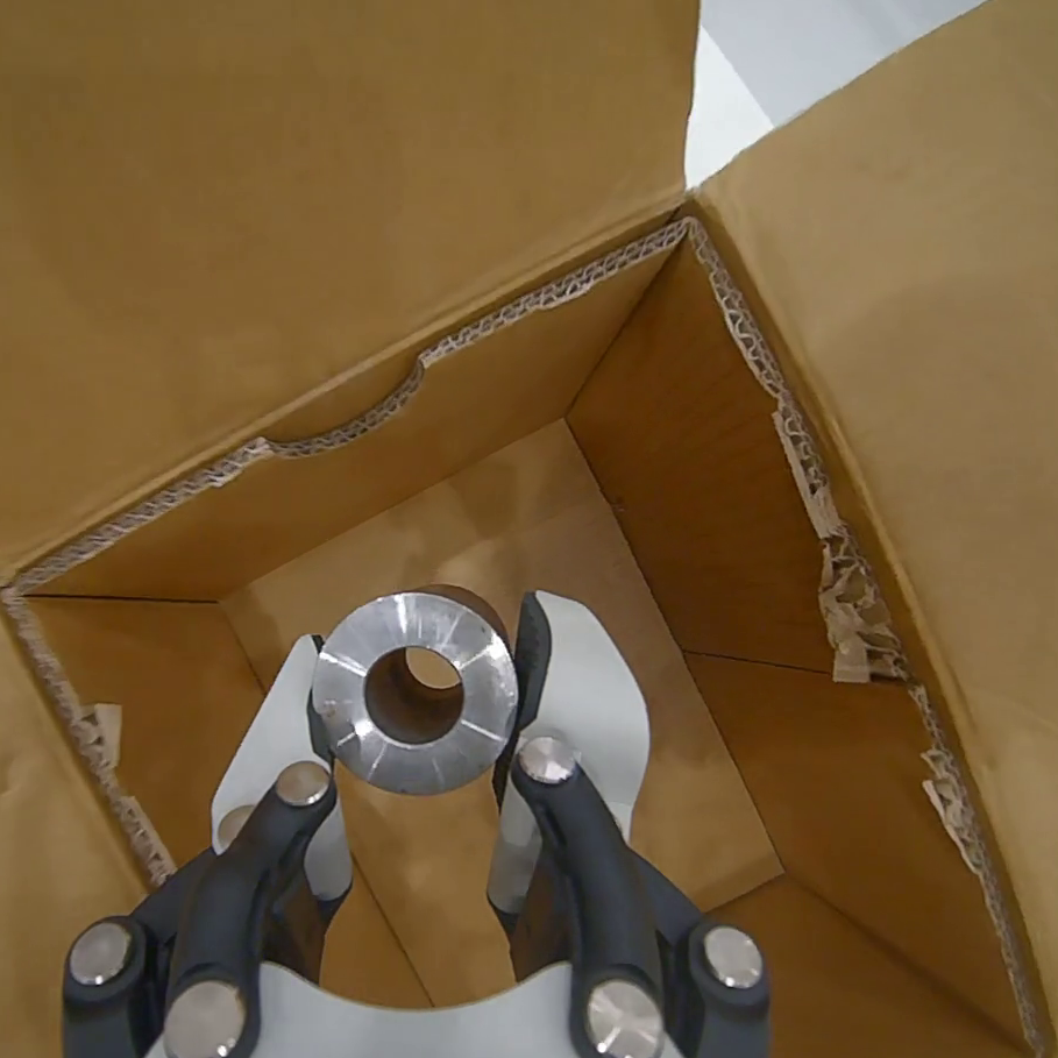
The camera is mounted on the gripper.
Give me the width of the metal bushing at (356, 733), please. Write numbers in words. Four centimetres.
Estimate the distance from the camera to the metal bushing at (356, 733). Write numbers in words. Ten centimetres.
